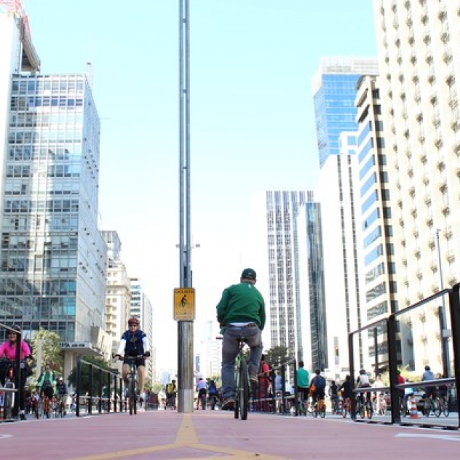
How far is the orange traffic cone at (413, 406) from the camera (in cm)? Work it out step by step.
Endpoints: (409, 395), (415, 419)
Actual size ≈ 29.9 cm
Size in pixels = √((415 − 409)² + (419 − 395)²) = 25 px
Focal length ≈ 690 px
Depth = focal length × actual size ÷ size in pixels = 690 × 29.9 ÷ 25 = 825.2 cm
